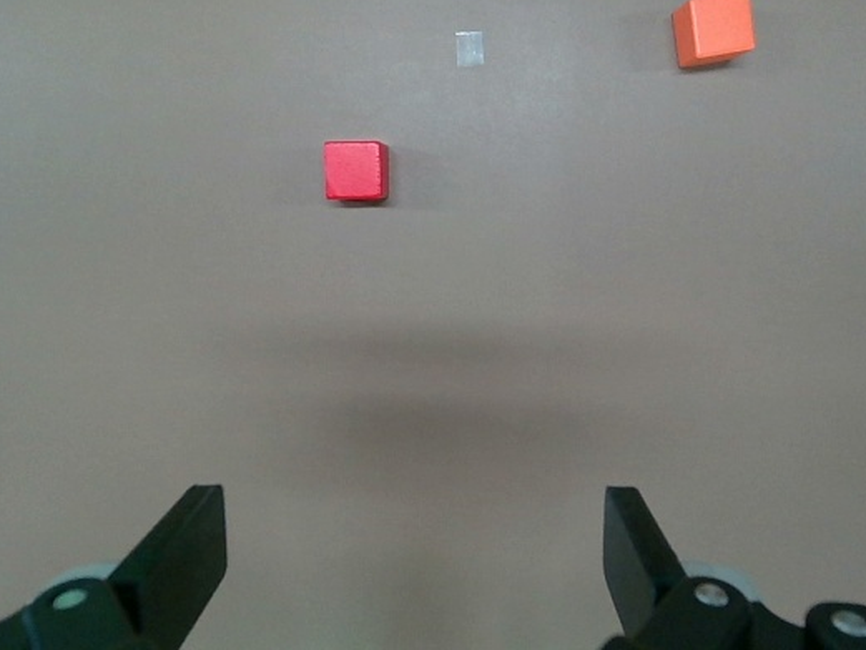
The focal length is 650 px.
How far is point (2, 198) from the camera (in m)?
0.61
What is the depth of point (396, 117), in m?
0.59
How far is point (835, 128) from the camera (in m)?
0.58
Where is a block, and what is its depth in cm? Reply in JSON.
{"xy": [712, 25], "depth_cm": 53.0}
